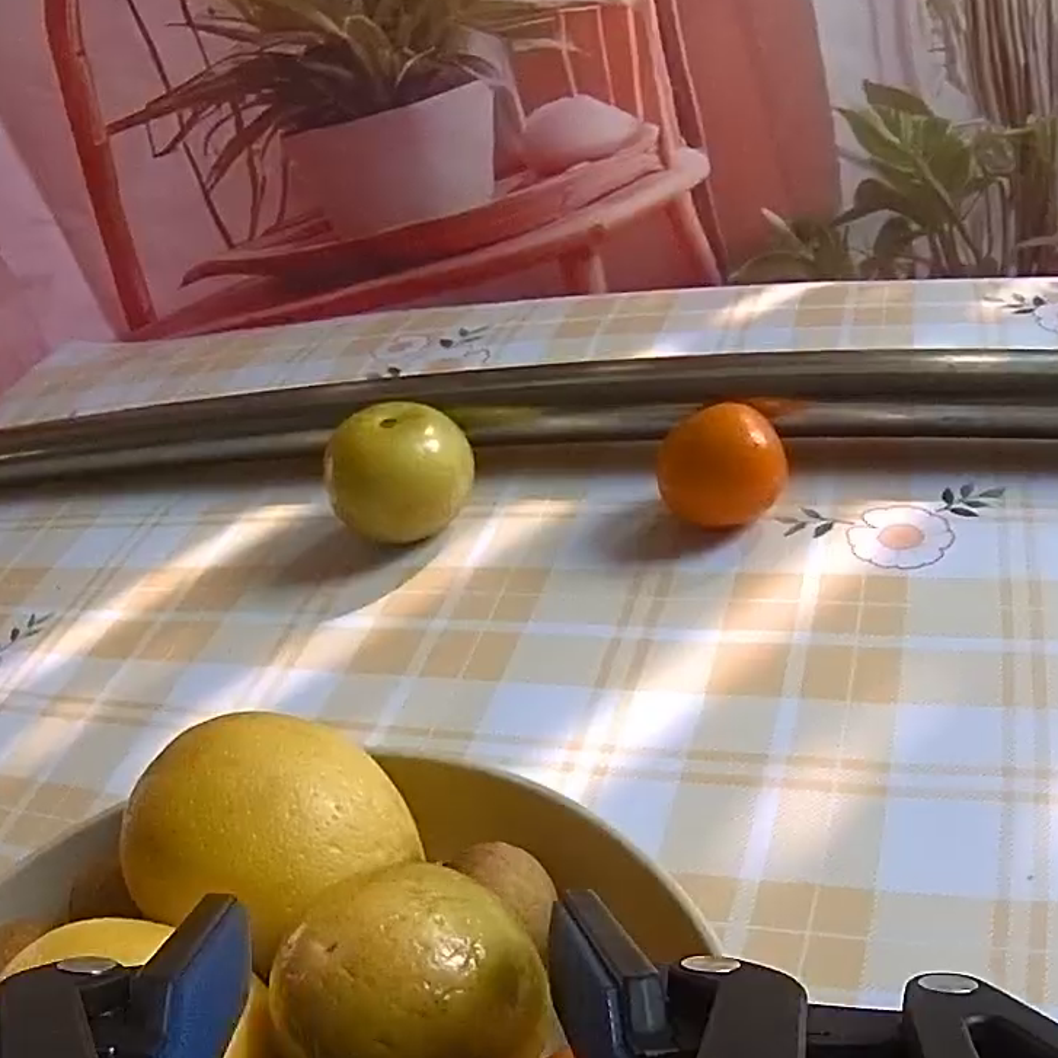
The photo places the yellow fruit at x=267, y=809 at a depth of 20.4 cm.
From the lens, the orange at x=719, y=460 is about 29.0 cm away.
The real-world width of the smooth round green-yellow apple at x=395, y=460 is close to 4.6 cm.
